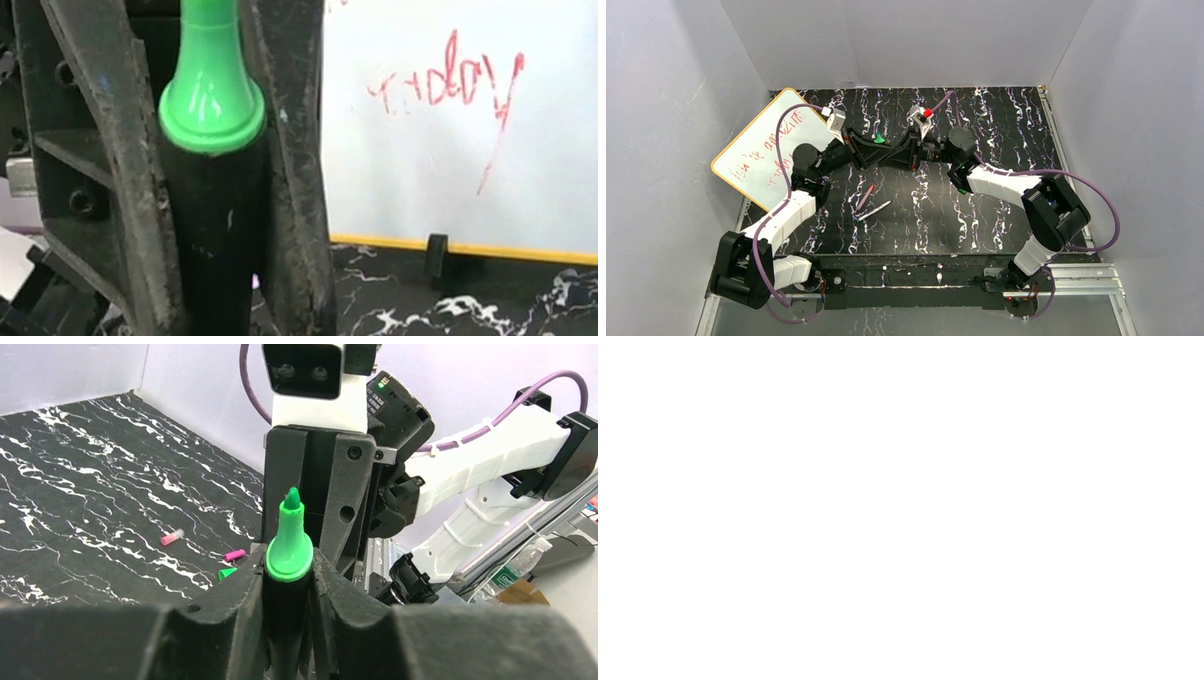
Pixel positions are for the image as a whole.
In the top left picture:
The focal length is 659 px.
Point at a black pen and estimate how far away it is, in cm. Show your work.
Pixel: (213, 267)
Edge pixels: (168, 184), (268, 179)
Apparent span = √((268 − 168)² + (184 − 179)²) = 100 px
Physical span ≈ 1.6 cm
Depth = focal length × physical span ÷ apparent span = 659 × 1.6 ÷ 100 = 10.5 cm
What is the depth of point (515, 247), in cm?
43.1
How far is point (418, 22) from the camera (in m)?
0.462
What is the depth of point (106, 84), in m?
0.113
